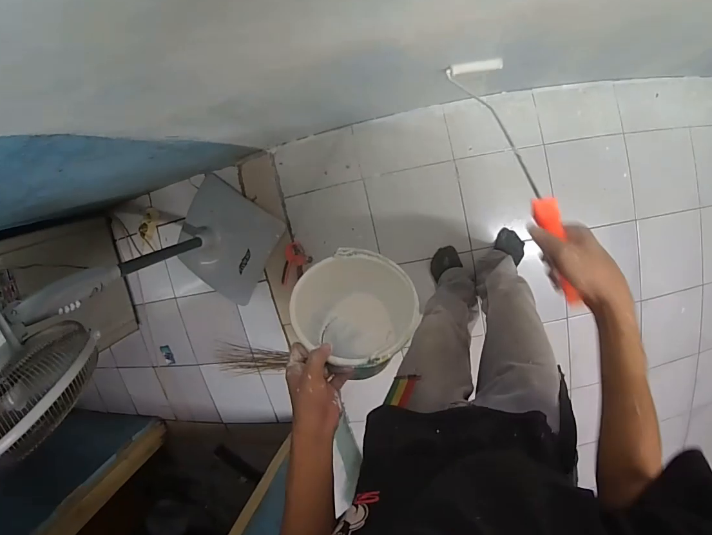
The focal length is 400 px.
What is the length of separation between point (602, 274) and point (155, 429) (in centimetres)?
185.4

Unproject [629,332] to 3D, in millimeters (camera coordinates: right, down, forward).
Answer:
(278, 70, 333)

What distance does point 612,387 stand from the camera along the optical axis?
34.4 cm

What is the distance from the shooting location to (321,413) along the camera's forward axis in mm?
463

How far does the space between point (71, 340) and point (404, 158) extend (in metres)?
1.009

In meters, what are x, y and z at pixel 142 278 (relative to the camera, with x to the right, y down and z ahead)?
(-0.858, 0.047, 1.428)

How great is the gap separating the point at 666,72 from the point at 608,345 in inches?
42.49

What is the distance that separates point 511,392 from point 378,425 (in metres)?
0.197

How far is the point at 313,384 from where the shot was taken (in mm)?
469

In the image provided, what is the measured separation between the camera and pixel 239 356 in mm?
1423

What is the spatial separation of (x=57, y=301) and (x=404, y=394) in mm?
678

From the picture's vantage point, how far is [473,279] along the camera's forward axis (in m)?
1.183

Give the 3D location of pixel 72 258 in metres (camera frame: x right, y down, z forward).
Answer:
(-0.999, -0.025, 1.127)

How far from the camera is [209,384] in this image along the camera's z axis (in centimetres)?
147.2

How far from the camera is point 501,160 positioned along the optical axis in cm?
111.4

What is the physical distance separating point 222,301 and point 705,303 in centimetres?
176.5

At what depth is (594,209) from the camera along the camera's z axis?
106.3 cm

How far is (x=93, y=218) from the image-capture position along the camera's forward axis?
1.215 m
